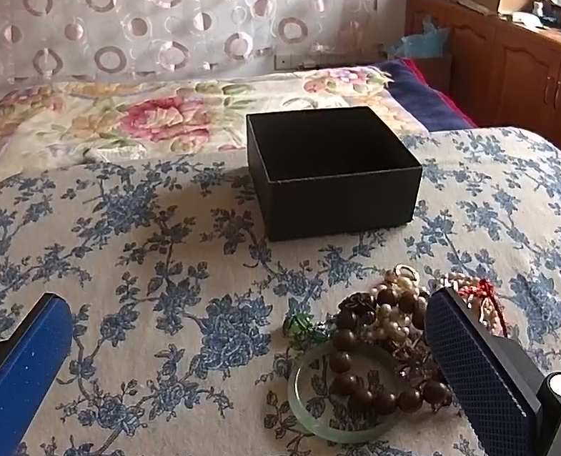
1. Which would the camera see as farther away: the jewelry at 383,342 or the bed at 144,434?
I'd go with the jewelry.
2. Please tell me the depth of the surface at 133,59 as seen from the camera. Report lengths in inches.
Depth: 78.4 in.
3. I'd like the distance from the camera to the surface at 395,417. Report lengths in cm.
Somewhere near 23.3 cm.
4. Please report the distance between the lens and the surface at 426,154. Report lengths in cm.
Around 47.4 cm.
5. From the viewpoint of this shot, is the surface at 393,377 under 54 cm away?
Yes.
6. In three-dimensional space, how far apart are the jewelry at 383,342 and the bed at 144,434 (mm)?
Straight line: 151 mm.
